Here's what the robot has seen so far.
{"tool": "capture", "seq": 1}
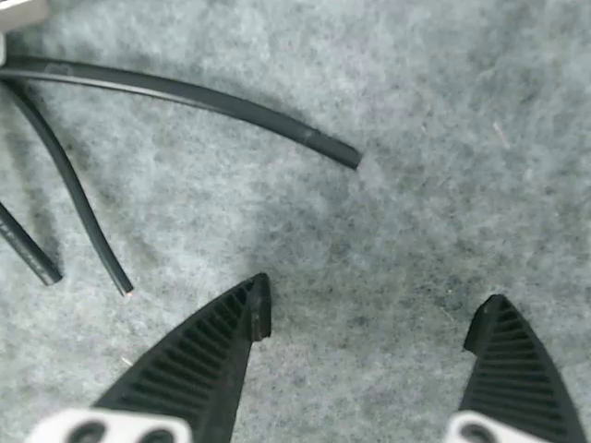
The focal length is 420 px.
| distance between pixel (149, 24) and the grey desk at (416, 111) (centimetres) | 7.2 |
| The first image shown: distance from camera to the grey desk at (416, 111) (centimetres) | 11.1 |
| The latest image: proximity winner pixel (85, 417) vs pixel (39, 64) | pixel (85, 417) |
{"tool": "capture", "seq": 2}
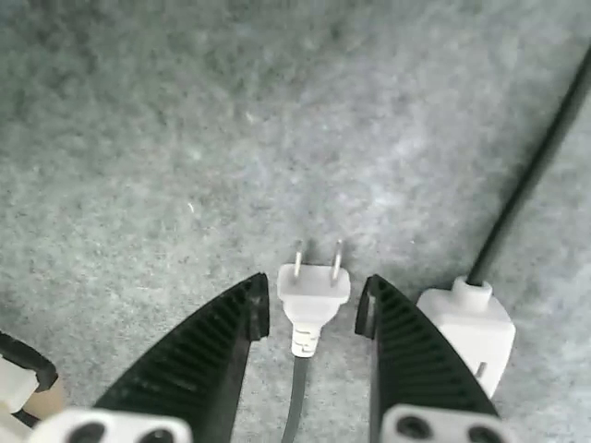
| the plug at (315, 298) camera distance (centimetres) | 13.7 |
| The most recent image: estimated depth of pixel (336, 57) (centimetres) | 11.0 |
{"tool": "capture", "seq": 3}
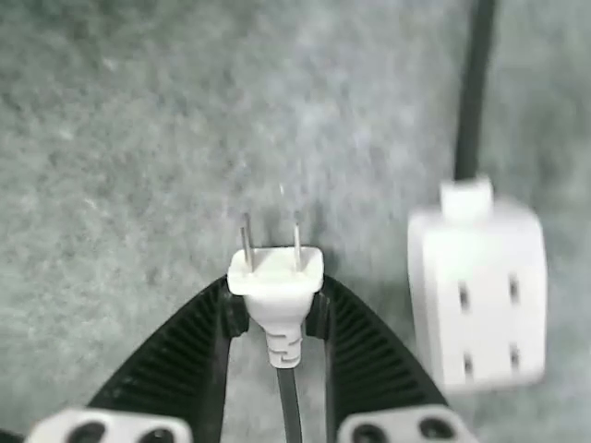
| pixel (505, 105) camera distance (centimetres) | 10.1 |
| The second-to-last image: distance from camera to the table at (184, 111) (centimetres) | 12.2 |
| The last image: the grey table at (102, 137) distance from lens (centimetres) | 10.5 |
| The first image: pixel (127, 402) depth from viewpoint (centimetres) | 7.8 |
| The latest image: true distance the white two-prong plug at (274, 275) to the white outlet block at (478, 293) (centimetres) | 5.1 |
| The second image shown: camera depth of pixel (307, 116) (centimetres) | 11.9 |
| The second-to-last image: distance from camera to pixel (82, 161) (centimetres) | 13.3 |
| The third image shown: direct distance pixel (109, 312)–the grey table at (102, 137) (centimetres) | 5.6 |
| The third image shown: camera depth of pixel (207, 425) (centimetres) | 8.0 |
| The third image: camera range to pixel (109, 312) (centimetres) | 12.9 |
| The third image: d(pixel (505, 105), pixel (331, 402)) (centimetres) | 8.0 |
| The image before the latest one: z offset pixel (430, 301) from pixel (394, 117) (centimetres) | 2.3 |
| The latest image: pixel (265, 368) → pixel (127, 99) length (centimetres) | 9.2 |
